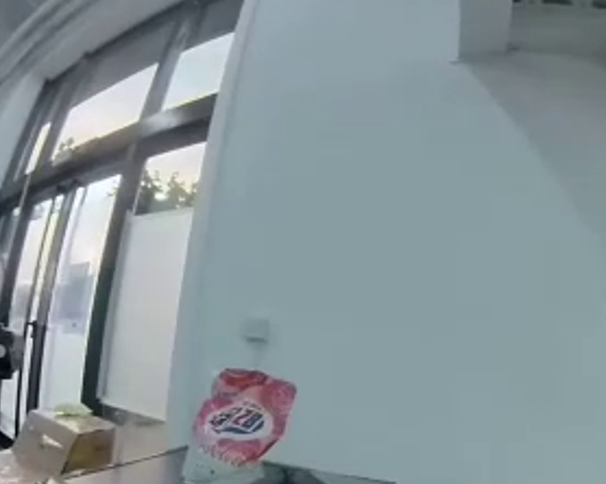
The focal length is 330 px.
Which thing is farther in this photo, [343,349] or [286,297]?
[286,297]

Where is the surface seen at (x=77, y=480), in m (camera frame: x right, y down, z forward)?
(-0.450, 0.455, 0.453)

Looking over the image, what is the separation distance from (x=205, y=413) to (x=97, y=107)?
3.41 metres

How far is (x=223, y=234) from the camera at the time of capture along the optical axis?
1406mm

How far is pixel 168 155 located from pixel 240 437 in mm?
2159

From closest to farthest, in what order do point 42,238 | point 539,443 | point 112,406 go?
point 539,443 < point 112,406 < point 42,238

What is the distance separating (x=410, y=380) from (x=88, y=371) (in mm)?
2009

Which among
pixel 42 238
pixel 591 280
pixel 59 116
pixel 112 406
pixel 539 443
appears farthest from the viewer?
pixel 59 116

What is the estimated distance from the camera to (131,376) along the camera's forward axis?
1708mm

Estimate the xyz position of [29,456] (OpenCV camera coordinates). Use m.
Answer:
(-1.398, 1.029, 1.113)

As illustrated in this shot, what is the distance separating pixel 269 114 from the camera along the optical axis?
1562 mm

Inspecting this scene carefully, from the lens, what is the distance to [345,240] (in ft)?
3.94

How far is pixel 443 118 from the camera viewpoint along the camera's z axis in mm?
1247

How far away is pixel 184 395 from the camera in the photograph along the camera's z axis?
119.3 centimetres

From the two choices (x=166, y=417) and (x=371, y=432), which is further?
(x=166, y=417)

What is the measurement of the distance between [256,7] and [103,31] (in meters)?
2.64

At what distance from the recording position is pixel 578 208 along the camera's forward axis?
96.6 centimetres

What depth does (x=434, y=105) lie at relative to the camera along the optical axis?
1280mm

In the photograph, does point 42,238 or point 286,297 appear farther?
point 42,238

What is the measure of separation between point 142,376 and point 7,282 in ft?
7.14

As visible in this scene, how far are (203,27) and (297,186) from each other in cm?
245.6

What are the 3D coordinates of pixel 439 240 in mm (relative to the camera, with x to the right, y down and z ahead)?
(465, -12, 1089)

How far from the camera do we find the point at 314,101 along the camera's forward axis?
4.898ft
